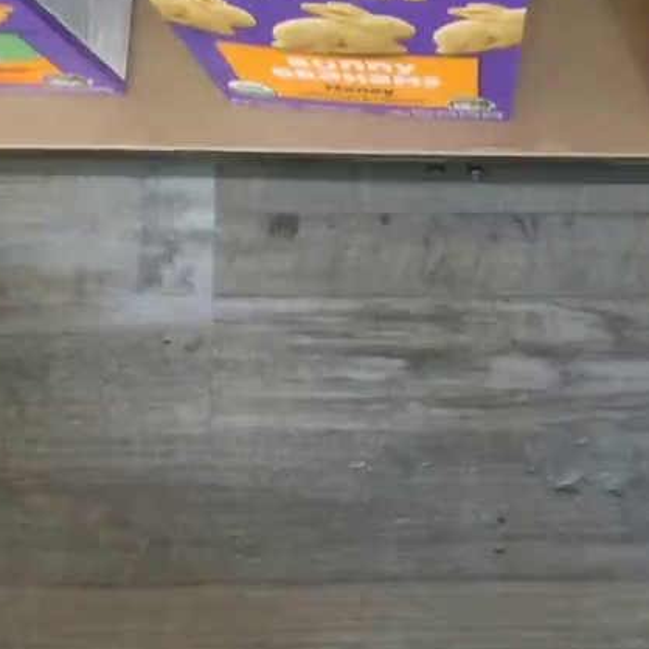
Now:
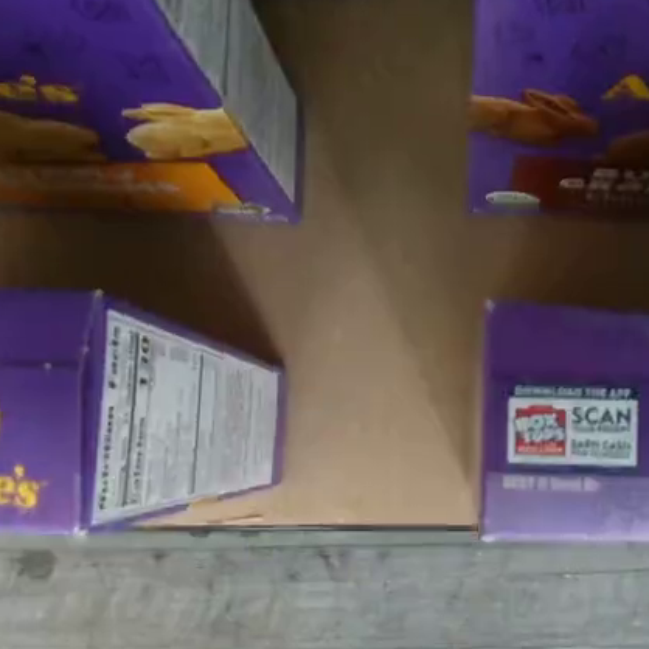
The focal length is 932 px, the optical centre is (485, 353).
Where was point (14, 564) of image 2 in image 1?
[265, 225]
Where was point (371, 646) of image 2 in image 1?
[560, 294]
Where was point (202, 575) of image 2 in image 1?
[420, 235]
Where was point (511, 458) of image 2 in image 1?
out of view
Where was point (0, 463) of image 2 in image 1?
out of view
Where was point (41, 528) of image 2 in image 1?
out of view
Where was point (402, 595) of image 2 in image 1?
[585, 253]
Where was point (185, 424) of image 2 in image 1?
out of view
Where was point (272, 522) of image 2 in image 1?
[503, 150]
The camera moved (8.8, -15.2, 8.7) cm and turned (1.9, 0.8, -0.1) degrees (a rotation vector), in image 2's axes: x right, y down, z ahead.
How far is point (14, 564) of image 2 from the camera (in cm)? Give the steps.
Match in image 1: (265, 225)
Lens distortion: small
With the camera's turn undone = (265, 225) rotated by (-1.9, -0.8, 0.1) degrees = (252, 256)
Disparity in y = 256 - 564 = -308 px
Pixels from centre = 256 - 353 = -97 px
Depth = (focal length · move down - pixels from centre · move ahead) / disparity = (932 · (-15.2) - (-97) · 8.7) / (-308) = (-14166.4 - (-843.9)) / (-308) = -13322.5 / (-308) = 43.3 cm
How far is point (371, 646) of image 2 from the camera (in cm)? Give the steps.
Match in image 1: (560, 294)
Lens distortion: small
With the camera's turn undone = (560, 294) rotated by (-1.9, -0.8, 0.1) degrees = (547, 325)
Disparity in y = 325 - 646 = -321 px
Pixels from centre = 325 - 353 = -28 px
Depth = (focal length · move down - pixels from centre · move ahead) / disparity = (932 · (-15.2) - (-28) · 8.7) / (-321) = (-14166.4 - (-243.6)) / (-321) = -13922.8 / (-321) = 43.4 cm
